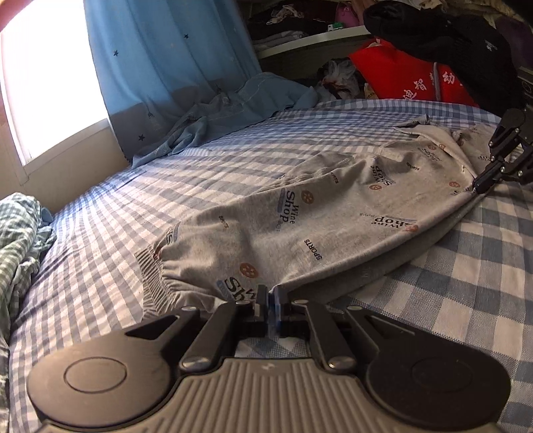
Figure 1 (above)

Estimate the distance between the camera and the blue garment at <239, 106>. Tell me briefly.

114 centimetres, roughly.

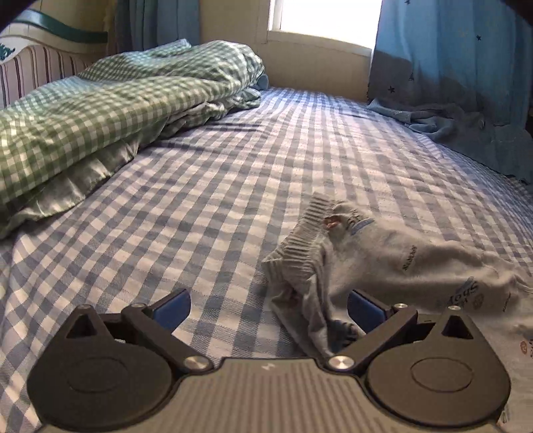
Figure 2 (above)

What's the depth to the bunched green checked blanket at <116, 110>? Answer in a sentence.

It's 29 centimetres away.

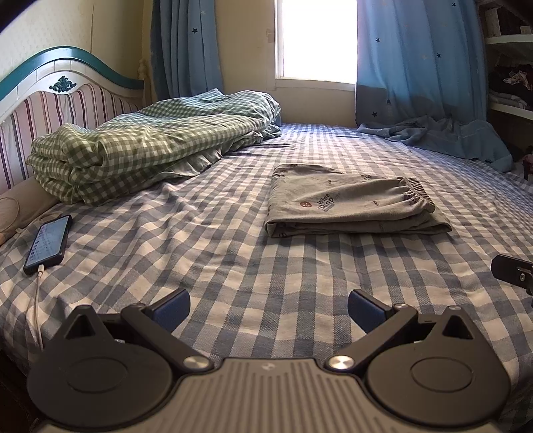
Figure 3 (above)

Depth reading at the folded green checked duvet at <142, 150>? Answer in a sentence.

The folded green checked duvet at <142, 150> sits about 43 centimetres away.

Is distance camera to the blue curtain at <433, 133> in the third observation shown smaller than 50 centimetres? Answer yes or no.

No

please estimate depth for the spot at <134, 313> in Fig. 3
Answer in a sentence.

Its depth is about 8 centimetres.

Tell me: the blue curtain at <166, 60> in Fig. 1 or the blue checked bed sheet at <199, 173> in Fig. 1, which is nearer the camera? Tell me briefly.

Closer: the blue checked bed sheet

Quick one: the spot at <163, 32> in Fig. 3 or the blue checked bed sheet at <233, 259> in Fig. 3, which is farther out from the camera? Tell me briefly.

The spot at <163, 32> in Fig. 3, I'd say.

